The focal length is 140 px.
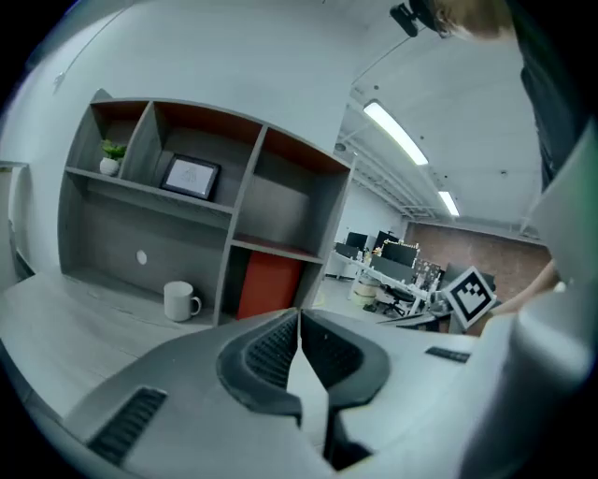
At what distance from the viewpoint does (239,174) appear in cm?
38.5

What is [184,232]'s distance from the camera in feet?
1.182

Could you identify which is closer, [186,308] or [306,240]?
[186,308]

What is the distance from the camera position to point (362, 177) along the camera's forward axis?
3250 mm

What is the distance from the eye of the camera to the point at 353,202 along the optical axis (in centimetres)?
355.7

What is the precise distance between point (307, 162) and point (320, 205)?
0.143m

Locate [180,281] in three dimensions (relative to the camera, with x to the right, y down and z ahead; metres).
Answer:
(-0.388, 0.137, 0.381)

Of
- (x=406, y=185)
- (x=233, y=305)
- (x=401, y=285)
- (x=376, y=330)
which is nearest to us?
(x=376, y=330)

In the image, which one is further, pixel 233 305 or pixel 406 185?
pixel 406 185

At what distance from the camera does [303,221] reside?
0.483 metres

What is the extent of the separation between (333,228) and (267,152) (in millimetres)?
311

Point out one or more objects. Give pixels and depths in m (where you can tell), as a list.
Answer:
- small plant (112, 154)
- white mug (180, 300): 0.304 m
- book (270, 286): 0.433 m

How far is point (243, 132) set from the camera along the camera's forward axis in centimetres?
31.0

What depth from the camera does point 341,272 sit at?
3.896m

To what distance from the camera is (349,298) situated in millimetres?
2676

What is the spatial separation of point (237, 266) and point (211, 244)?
10.7cm

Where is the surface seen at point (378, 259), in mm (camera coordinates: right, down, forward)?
(1415, 342, 2253)

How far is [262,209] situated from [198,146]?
0.281 metres
